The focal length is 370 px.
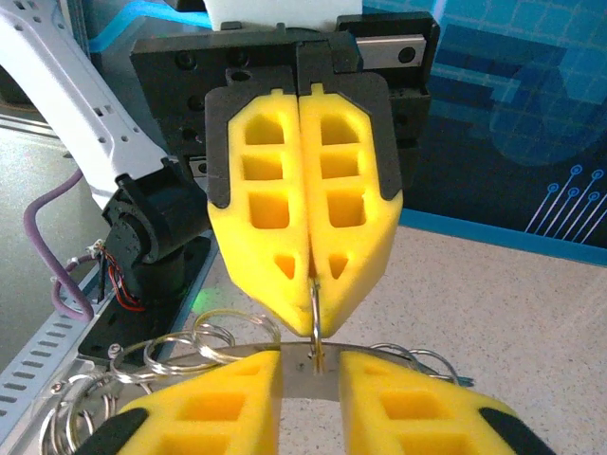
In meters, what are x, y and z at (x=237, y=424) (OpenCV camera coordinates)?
(-0.011, 0.031, 0.060)

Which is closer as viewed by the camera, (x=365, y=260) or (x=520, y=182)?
(x=365, y=260)

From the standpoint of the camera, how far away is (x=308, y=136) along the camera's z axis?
100mm

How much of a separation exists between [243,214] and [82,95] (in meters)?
0.30

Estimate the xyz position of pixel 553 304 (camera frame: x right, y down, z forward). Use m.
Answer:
(0.355, 0.105, 0.525)

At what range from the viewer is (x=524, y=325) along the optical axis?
48.1 cm

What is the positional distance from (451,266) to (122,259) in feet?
1.46

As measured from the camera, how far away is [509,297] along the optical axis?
0.52 meters

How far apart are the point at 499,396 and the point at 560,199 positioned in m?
0.42

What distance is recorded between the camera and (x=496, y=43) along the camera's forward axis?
521 mm

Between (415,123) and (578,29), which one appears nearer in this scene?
(415,123)

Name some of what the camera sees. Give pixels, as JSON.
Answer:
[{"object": "thin silver keyring", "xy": [313, 305]}]

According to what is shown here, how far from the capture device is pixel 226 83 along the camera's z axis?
0.407ft

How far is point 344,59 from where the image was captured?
110 mm

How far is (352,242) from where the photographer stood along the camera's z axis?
0.09 m

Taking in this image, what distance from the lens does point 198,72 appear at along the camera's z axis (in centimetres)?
12.0

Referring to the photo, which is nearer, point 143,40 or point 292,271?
point 292,271
